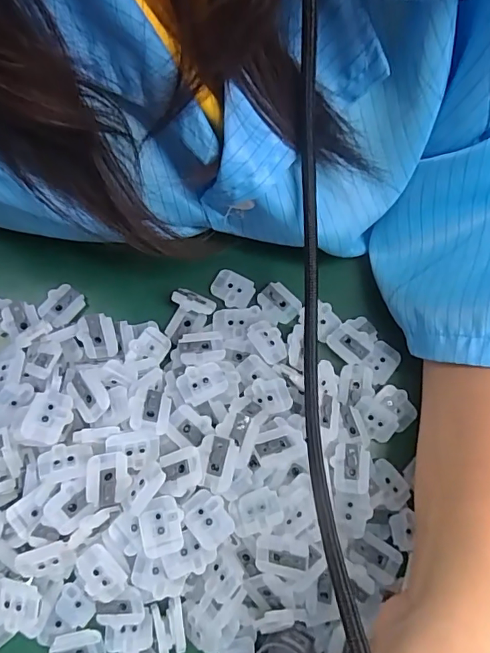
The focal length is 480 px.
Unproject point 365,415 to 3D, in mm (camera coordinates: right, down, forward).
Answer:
(59, 44, 233)

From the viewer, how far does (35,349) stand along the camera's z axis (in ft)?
0.72

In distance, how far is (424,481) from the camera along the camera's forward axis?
0.20 meters

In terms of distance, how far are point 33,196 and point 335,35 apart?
127 millimetres

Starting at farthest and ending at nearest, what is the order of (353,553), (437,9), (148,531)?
1. (353,553)
2. (148,531)
3. (437,9)

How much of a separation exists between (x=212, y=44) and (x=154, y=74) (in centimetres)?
2.3

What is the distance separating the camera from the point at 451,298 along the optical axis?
0.21 meters

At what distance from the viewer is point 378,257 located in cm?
24.6

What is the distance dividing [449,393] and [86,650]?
0.19 metres

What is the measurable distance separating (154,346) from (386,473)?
0.12 meters

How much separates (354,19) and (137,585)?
22.9 cm

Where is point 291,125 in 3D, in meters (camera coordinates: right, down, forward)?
(0.019, -0.080, 0.189)

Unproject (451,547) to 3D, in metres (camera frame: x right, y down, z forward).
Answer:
(0.071, 0.076, 0.164)

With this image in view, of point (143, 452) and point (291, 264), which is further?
point (291, 264)

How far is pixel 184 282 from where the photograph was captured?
0.25 meters

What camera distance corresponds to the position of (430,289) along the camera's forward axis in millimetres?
216

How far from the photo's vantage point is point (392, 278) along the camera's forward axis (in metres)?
0.24

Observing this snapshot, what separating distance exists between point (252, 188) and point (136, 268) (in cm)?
9.2

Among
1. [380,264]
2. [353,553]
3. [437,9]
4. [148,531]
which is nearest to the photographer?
[437,9]

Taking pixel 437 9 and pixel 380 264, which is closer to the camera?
pixel 437 9

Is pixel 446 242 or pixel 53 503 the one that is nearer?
pixel 53 503

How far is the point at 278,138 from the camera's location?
0.19 metres

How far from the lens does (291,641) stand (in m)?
0.20
